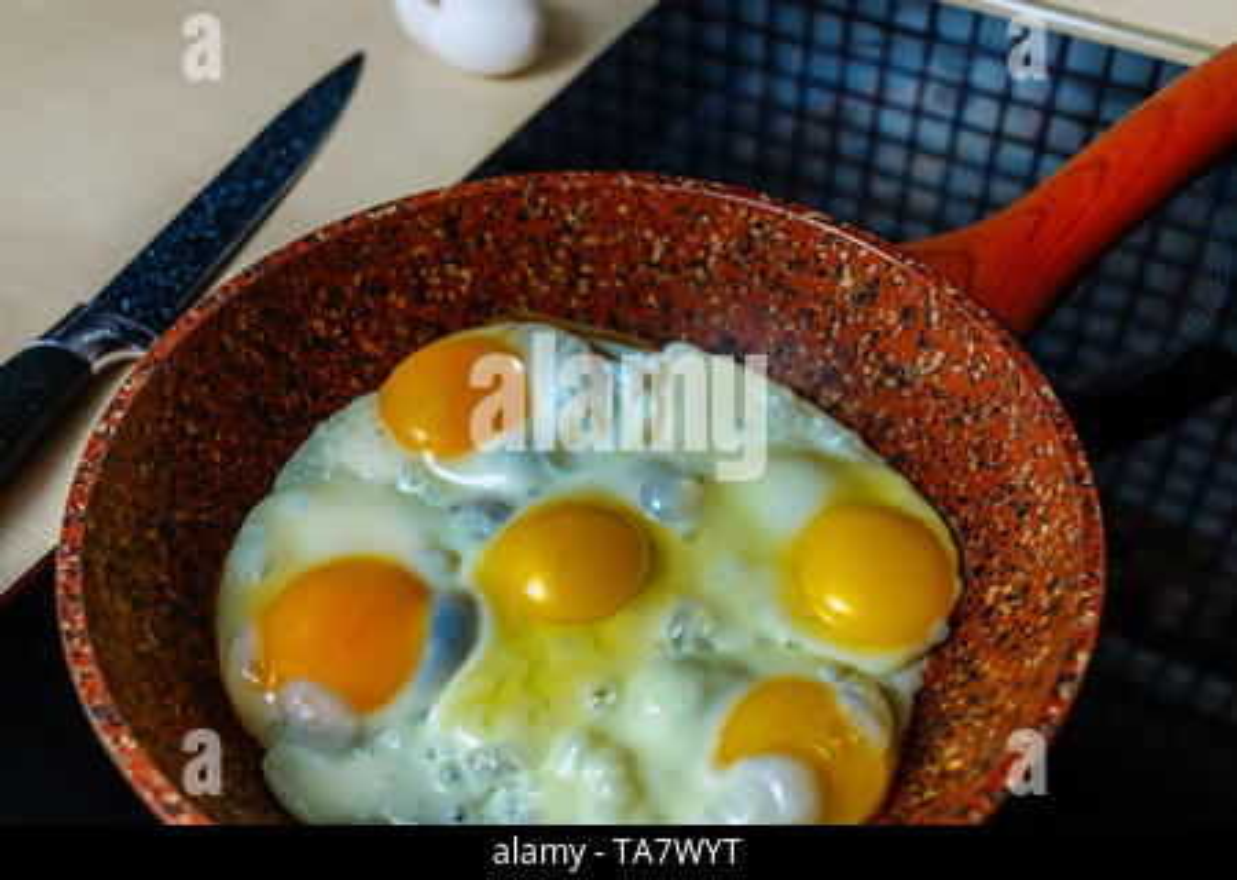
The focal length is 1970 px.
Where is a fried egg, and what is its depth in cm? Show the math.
Location: (581, 600)
Edges: (224, 595), (949, 611)
Apparent size = √((949 - 224)² + (611 - 595)²) = 725 px
Physical size ≈ 18.3 cm
Distance from the camera = focal length × physical size / apparent size = 1970 × 18.3 / 725 = 49.7 cm
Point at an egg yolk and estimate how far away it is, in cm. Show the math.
Location: (809, 743)
Edges: (743, 699), (883, 796)
Apparent size = √((883 - 743)² + (796 - 699)²) = 170 px
Physical size ≈ 4.1 cm
Distance from the camera = focal length × physical size / apparent size = 1970 × 4.1 / 170 = 47.5 cm
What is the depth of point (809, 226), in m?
0.534
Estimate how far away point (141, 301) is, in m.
0.595
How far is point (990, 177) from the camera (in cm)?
65.4
